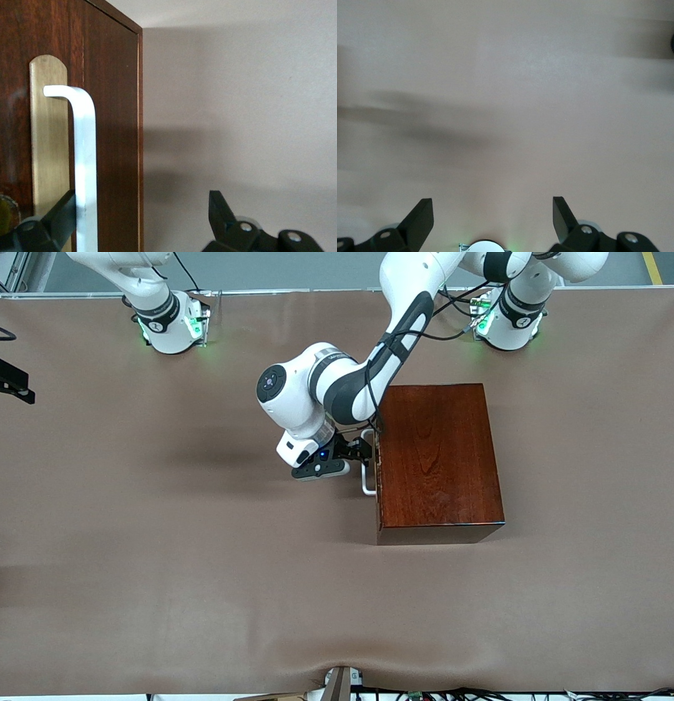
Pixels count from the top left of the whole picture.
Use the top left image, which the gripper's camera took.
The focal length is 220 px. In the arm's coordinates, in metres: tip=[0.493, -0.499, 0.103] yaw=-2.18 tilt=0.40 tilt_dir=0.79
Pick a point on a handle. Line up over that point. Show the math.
Handle: at (85, 168)
Where the gripper would land: (186, 167)
Error right in the picture: about -0.022 m
Error up in the picture: about 0.032 m
Picture right, in the arm's axes = (cos(yaw), sin(yaw)) = (cos(-2.18), sin(-2.18)) = (-0.572, -0.820)
Picture up, in the arm's axes = (-sin(yaw), cos(yaw)) = (0.820, -0.572)
Move = error right * picture right + error up * picture up = -0.022 * (-0.572, -0.820) + 0.032 * (0.820, -0.572) = (0.039, 0.000) m
New position = tip + move = (0.493, -0.499) + (0.039, 0.000) = (0.532, -0.499) m
Distance to move = sqrt(0.039^2 + 0.000^2) = 0.039 m
Lined up already (within 0.02 m)? 0.039 >= 0.02, so no
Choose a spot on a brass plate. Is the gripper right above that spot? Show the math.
Brass plate: at (46, 140)
Where the gripper would land: (186, 167)
Error right in the picture: about -0.056 m
Error up in the picture: about 0.049 m
Picture right, in the arm's axes = (cos(yaw), sin(yaw)) = (cos(-2.18), sin(-2.18)) = (-0.572, -0.820)
Picture up, in the arm's axes = (-sin(yaw), cos(yaw)) = (0.820, -0.572)
Move = error right * picture right + error up * picture up = -0.056 * (-0.572, -0.820) + 0.049 * (0.820, -0.572) = (0.072, 0.018) m
New position = tip + move = (0.493, -0.499) + (0.072, 0.018) = (0.565, -0.481) m
Distance to move = sqrt(0.072^2 + 0.018^2) = 0.074 m
Lined up (within 0.02 m)? 0.074 >= 0.02, so no
